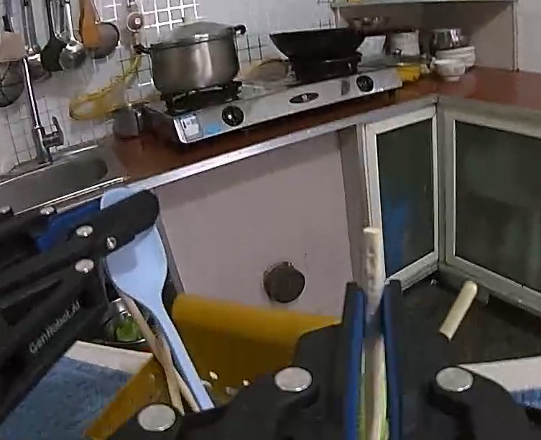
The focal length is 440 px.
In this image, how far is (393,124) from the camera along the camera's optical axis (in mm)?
1227

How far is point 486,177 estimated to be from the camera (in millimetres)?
1253

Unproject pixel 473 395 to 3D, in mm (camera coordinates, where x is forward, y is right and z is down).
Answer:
(68, 34, 32)

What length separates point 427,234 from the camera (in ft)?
4.797

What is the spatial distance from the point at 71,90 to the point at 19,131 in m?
0.220

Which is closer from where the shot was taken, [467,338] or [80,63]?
[80,63]

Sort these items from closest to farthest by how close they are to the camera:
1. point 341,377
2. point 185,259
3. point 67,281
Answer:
point 341,377 → point 67,281 → point 185,259

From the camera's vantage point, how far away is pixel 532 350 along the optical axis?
1.166m

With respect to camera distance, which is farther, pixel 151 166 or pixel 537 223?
pixel 537 223

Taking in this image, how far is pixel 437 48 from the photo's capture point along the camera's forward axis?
163.1 centimetres

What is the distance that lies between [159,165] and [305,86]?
0.442 m

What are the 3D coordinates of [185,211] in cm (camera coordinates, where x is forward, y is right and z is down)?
(105.8, -20.6, -1.7)

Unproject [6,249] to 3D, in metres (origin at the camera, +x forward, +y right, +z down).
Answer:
(0.176, -0.122, 0.016)

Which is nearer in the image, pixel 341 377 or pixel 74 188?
pixel 341 377

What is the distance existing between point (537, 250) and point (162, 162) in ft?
3.590

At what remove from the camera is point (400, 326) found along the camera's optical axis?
9.6 centimetres

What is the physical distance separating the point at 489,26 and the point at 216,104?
4.157 feet

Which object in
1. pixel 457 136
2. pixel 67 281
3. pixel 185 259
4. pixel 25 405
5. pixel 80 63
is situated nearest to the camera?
pixel 67 281

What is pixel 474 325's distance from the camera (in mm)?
1345

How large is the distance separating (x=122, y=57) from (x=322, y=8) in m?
0.829

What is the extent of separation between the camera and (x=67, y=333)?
0.125 m

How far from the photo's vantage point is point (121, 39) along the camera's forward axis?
1.315m

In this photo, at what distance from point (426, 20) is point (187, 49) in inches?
48.05
